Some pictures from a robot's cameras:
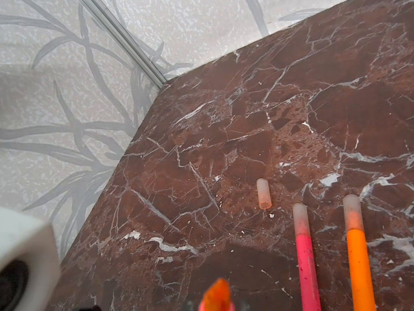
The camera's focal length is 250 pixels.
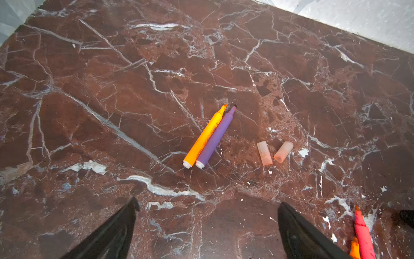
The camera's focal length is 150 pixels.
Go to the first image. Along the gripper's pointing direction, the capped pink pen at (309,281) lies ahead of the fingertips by 10.0 centimeters.
